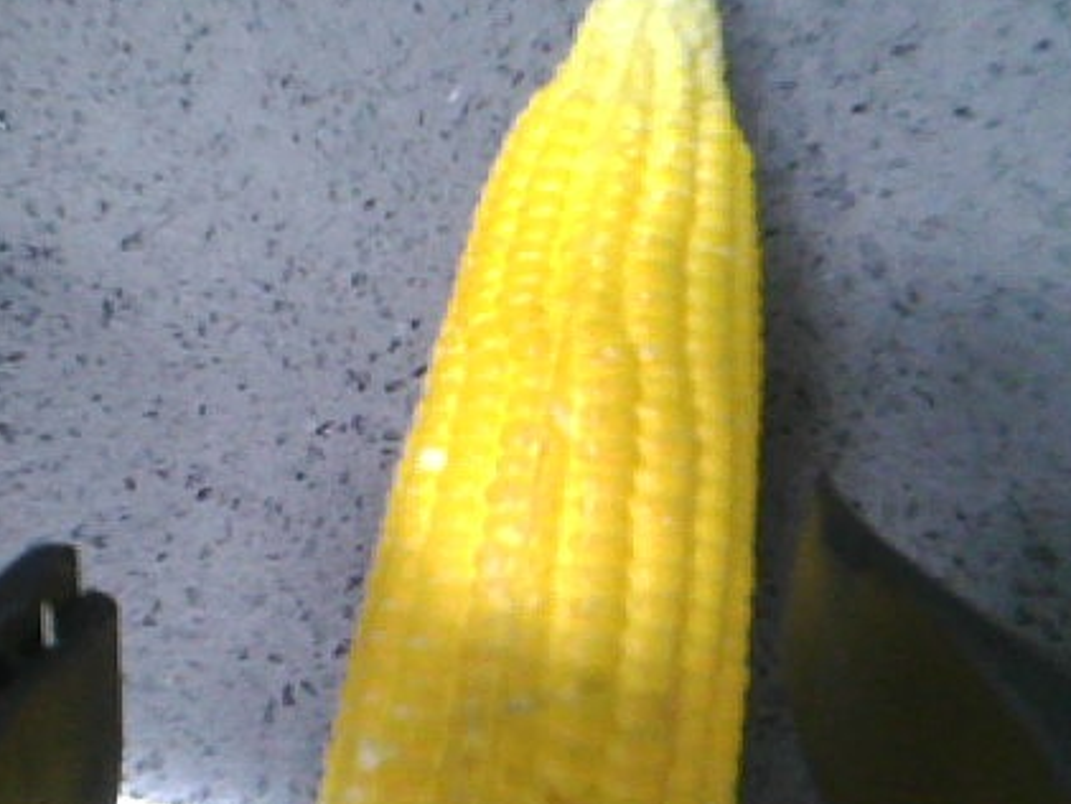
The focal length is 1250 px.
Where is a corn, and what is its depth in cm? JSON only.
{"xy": [532, 759], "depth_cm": 14.3}
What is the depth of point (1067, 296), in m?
0.198
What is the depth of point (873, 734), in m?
0.095
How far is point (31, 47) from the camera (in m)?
0.247
